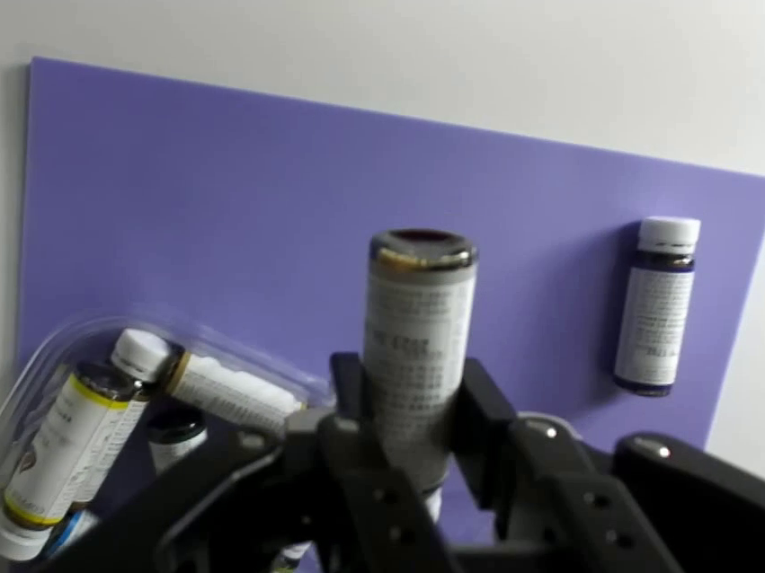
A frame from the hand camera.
Camera-to-small white labelled bottle @ (659, 290) range? (Unit: centimetres)
27.9

Figure out the length of the small white labelled bottle @ (659, 290). (Unit: centimetres)
7.7

